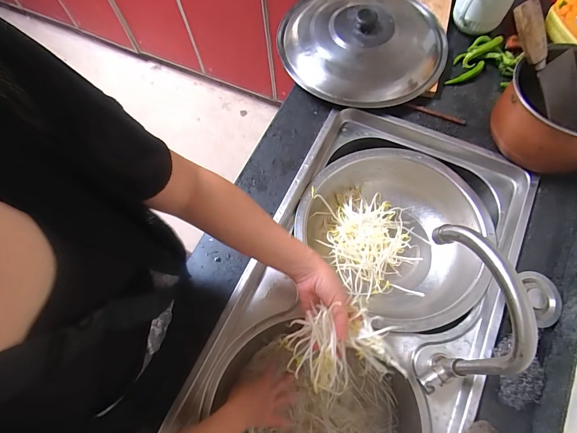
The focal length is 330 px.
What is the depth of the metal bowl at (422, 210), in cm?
62.6
